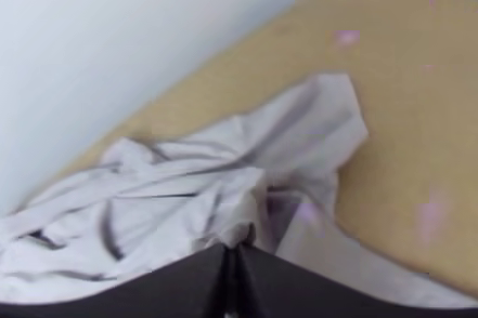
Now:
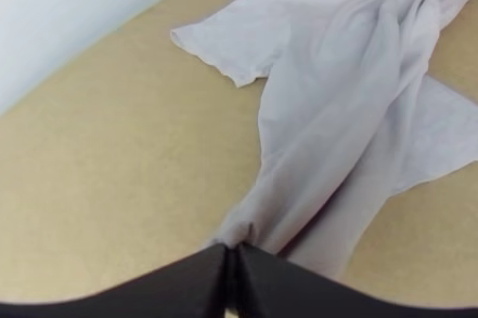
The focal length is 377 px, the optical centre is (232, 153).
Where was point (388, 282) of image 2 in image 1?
out of view
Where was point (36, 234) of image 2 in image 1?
out of view
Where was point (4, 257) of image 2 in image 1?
out of view
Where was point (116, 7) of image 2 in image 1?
[80, 126]
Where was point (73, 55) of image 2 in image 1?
[32, 190]
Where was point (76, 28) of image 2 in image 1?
[31, 160]
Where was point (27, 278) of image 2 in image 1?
out of view
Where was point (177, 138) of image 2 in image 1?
out of view
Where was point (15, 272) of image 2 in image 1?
out of view
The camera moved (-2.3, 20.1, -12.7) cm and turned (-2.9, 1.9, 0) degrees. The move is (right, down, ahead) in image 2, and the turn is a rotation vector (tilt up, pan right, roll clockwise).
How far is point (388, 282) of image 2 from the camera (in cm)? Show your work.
In image 1: out of view, so can't triangulate
Depth by eye ≈ 26.8 cm
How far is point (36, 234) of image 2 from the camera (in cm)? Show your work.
In image 1: out of view, so can't triangulate
Depth by eye ≈ 36.7 cm
